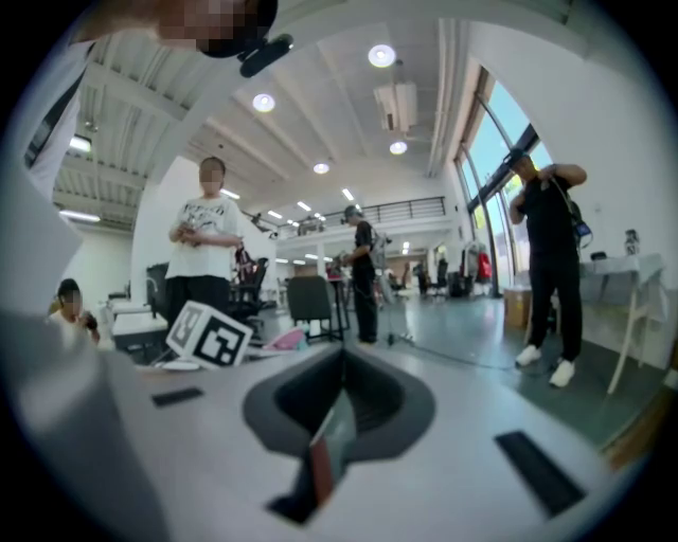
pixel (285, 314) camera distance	3.50 meters
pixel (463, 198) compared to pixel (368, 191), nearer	pixel (463, 198)
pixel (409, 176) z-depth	5.75 meters
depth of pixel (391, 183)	6.00 meters
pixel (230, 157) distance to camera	4.90 meters
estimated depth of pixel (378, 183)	6.15 meters
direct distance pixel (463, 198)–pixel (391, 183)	2.90 meters
